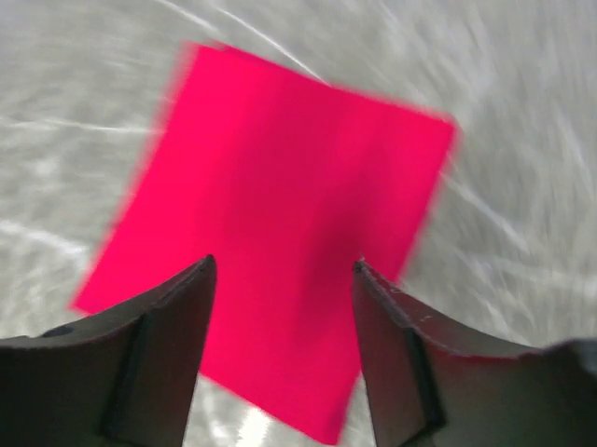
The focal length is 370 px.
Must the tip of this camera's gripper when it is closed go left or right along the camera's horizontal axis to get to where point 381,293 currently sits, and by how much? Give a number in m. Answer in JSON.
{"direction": "right", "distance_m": 0.031}

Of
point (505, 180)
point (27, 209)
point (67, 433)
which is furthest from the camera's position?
point (27, 209)

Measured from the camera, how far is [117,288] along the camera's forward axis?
0.285 metres

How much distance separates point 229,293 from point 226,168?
0.314 ft

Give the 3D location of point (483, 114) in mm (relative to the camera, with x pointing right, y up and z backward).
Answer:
(145, 87, -281)

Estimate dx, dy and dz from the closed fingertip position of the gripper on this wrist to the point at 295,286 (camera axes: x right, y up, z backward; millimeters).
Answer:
(5, -25, -109)

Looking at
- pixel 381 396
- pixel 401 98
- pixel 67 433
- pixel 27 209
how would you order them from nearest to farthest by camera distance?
pixel 67 433 → pixel 381 396 → pixel 401 98 → pixel 27 209

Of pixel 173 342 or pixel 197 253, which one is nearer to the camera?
pixel 173 342

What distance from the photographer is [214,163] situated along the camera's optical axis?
0.284 m

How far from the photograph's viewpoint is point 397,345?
81 mm

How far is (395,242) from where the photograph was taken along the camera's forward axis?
0.819 feet

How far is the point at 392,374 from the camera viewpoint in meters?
0.085

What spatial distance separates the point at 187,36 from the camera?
0.338 metres

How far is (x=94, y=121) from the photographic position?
1.114ft

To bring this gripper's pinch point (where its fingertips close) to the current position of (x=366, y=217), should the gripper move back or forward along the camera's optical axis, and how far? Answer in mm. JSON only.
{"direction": "forward", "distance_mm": 107}

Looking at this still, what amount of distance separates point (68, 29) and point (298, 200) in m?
0.309

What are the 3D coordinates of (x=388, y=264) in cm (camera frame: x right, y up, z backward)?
(6.2, -2.6, -25.0)

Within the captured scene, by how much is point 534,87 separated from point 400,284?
0.605 ft

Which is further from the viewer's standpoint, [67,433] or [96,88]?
[96,88]

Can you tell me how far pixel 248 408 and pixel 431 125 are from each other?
250 mm

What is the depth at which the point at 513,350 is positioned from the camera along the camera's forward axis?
2.81 inches

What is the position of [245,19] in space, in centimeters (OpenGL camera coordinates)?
(-4.7, 18.9, -33.1)

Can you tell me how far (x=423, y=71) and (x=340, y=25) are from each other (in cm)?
8.4

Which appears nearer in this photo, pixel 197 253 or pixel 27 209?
pixel 197 253

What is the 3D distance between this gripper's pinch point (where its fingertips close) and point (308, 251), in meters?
0.112

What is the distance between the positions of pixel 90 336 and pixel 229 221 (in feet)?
0.678

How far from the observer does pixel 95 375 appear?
0.063m
